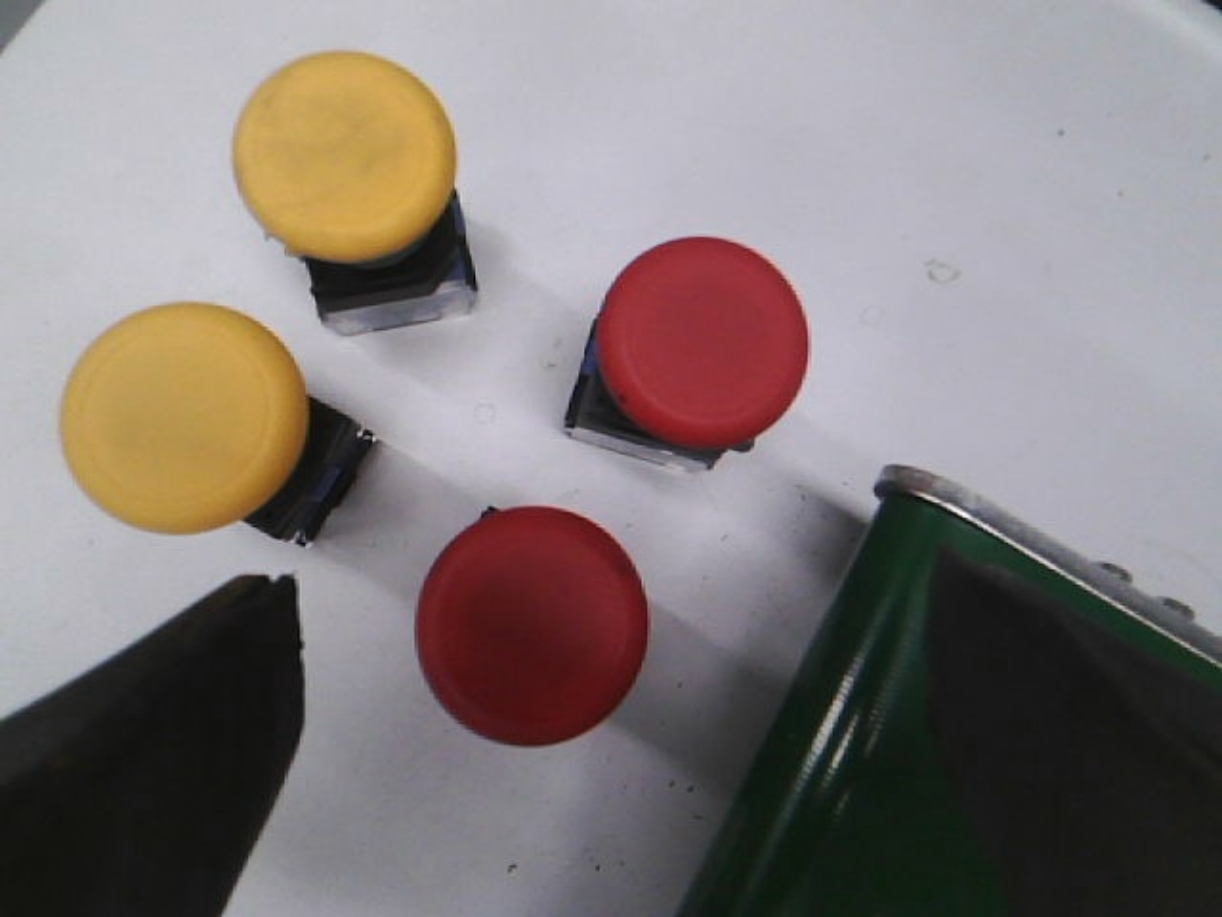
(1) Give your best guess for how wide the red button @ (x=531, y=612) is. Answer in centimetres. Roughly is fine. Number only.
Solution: 4
